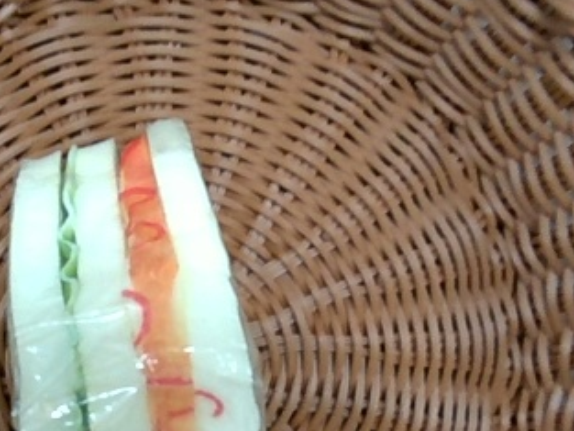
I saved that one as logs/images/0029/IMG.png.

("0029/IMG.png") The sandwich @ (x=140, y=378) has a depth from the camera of 14 centimetres.
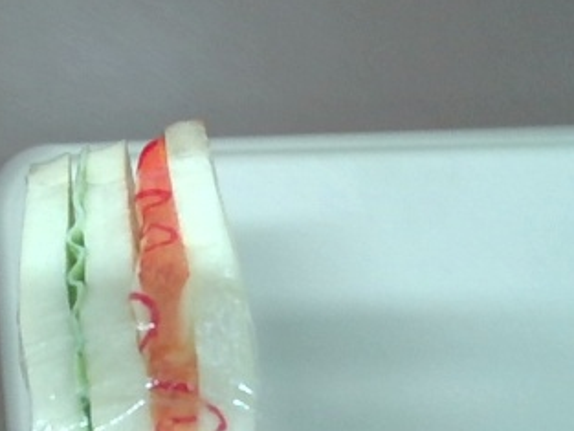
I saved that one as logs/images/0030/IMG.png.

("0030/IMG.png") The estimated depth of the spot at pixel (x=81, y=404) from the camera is 13 centimetres.
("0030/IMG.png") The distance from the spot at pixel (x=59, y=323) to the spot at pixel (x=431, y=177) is 27 centimetres.
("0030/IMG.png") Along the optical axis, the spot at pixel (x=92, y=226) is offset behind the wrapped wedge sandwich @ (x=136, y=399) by 2 centimetres.
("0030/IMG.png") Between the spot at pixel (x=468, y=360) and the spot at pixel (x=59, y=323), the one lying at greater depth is the spot at pixel (x=468, y=360).
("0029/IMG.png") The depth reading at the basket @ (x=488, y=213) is 23 centimetres.
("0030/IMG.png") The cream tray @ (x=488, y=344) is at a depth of 38 centimetres.
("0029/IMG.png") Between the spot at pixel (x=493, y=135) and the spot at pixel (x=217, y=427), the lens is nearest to the spot at pixel (x=217, y=427).
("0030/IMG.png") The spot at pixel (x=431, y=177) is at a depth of 38 centimetres.
